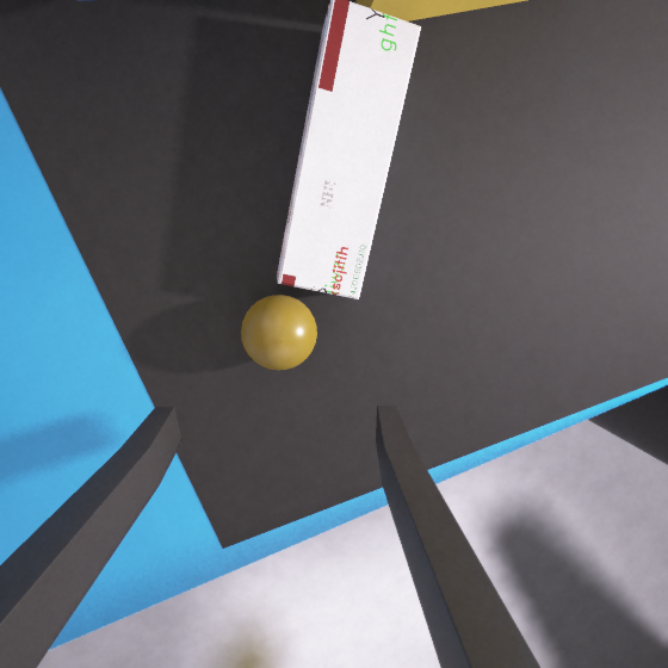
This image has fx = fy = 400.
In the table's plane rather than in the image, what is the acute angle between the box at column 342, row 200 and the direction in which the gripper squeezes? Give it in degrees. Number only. 77
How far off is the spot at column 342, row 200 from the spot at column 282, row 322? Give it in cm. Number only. 4.6
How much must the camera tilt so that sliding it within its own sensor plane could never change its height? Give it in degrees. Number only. 16
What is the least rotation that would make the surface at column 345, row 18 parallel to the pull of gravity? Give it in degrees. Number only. 90
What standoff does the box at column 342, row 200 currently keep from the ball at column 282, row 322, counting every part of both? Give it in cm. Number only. 0.5
